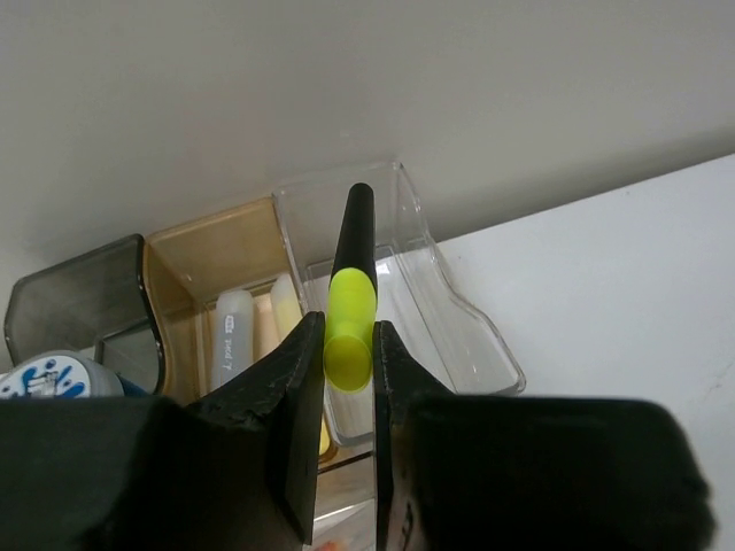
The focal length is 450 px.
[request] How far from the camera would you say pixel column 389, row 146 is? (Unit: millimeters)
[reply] 267mm.
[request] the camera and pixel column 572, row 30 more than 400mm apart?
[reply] no
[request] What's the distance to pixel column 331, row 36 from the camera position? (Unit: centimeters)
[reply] I'd say 20.8cm.
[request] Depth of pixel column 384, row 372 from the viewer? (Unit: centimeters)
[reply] Approximately 9.7cm.
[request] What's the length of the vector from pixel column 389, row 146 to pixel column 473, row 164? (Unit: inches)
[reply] Roughly 2.4in in a straight line.
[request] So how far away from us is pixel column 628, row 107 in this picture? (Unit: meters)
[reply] 0.285m, roughly.
